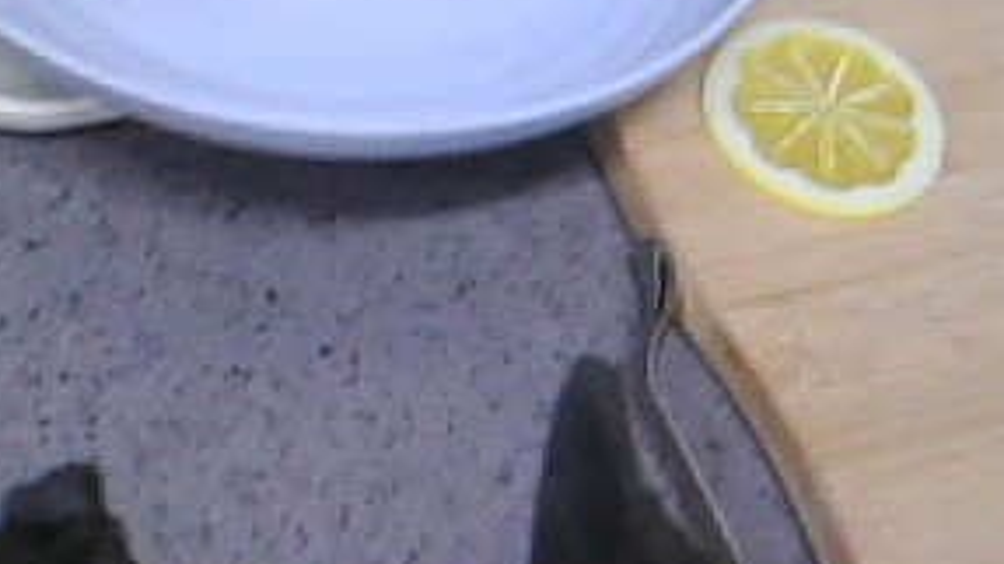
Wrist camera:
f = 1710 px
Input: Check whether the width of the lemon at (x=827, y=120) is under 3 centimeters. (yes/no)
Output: No
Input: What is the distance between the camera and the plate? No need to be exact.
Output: Somewhere near 38 centimeters.
